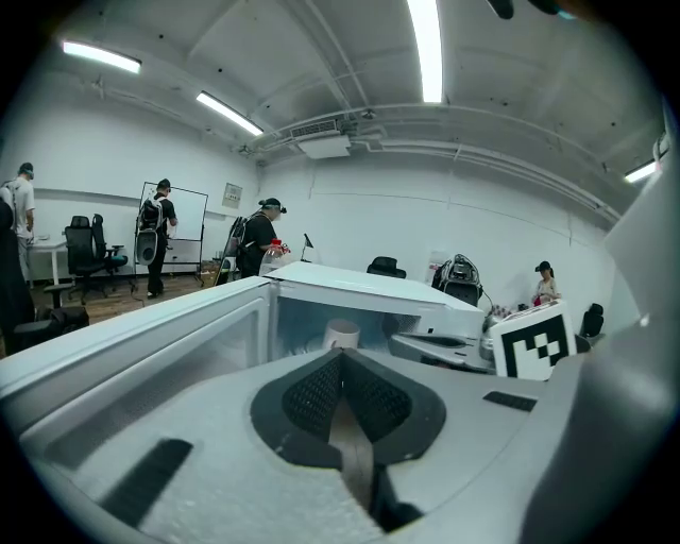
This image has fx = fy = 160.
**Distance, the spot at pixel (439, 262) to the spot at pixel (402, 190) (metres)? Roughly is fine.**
Approximately 1.3m.

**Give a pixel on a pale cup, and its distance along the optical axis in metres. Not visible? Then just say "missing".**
(341, 336), 0.3m

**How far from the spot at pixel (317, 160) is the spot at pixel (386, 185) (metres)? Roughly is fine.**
Roughly 1.7m.

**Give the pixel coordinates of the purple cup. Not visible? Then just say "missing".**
missing

